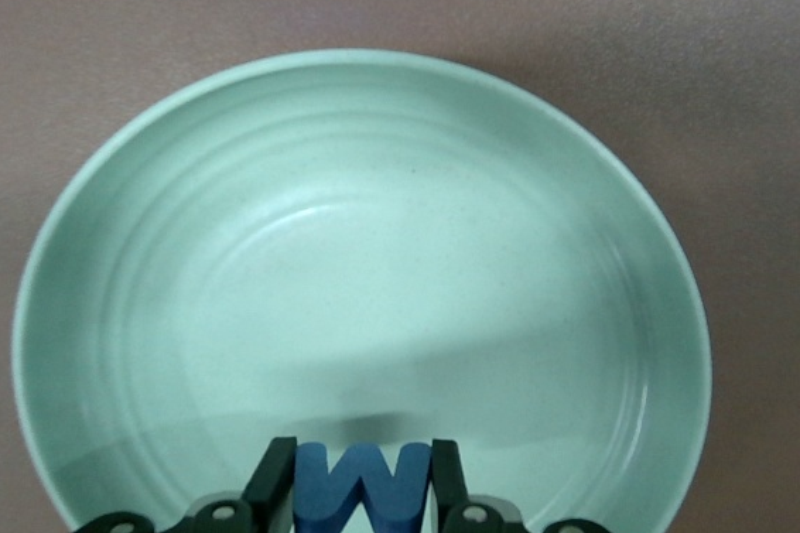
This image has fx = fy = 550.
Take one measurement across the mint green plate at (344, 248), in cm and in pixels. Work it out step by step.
Physical size ≈ 18.2 cm
Opposite edges: (25, 278), (702, 311)
Size in pixels = √((702 − 25)² + (311 − 278)²) = 678 px
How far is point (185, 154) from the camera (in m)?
0.151
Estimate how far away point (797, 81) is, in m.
0.154
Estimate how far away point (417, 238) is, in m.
0.166
